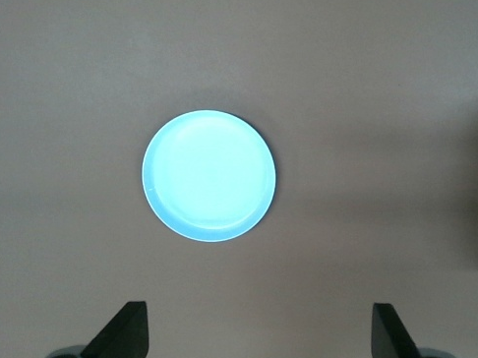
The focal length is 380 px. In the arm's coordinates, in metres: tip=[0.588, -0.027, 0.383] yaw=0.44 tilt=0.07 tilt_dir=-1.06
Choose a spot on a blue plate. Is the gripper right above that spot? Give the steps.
Blue plate: at (209, 175)
Where the gripper would land: (274, 182)
Offset right in the picture ~ -0.094 m
Offset up in the picture ~ 0.010 m
Picture right, in the arm's axes = (cos(yaw), sin(yaw)) = (cos(0.44), sin(0.44)) = (0.905, 0.426)
Picture up, in the arm's axes = (-sin(yaw), cos(yaw)) = (-0.426, 0.905)
Move = offset right * picture right + offset up * picture up = -0.094 * (0.905, 0.426) + 0.010 * (-0.426, 0.905) = (-0.089, -0.031) m
Goal = tip + move = (0.588, -0.027) + (-0.089, -0.031) = (0.499, -0.058) m
Length of the move = sqrt((-0.089)**2 + (-0.031)**2) = 0.094 m
Lined up (within 0.02 m)? 0.094 >= 0.02, so no
